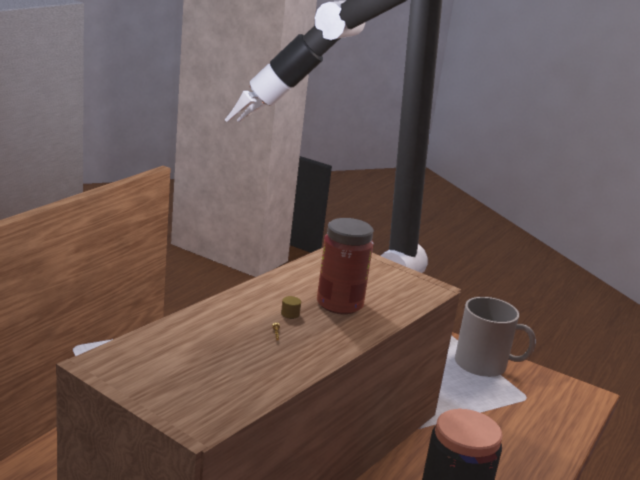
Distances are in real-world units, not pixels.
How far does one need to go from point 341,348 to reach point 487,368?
0.460 m

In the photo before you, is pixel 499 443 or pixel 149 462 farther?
pixel 499 443

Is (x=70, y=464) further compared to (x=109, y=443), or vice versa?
(x=70, y=464)

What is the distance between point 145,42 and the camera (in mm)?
4101

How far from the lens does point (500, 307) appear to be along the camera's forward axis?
1465 millimetres

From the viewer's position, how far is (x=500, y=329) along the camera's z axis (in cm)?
139.3

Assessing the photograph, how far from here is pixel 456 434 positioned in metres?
1.034

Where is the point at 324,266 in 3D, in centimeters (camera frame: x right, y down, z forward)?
(0.6, 3.4, 110.8)

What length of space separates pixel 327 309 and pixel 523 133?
11.198 ft

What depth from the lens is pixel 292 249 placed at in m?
3.833

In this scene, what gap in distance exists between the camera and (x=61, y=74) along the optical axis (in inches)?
127.55

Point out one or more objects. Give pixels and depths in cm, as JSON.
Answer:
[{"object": "mug", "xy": [489, 338], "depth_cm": 140.0}]

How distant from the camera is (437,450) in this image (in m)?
1.040

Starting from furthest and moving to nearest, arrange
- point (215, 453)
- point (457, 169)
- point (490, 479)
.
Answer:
point (457, 169), point (490, 479), point (215, 453)

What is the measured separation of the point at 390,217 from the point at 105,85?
1527 mm

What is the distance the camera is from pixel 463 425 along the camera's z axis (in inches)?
41.46

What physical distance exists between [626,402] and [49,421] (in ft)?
6.759

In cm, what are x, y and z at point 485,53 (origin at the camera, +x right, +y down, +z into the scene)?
(87.3, -98.4, 454.1)
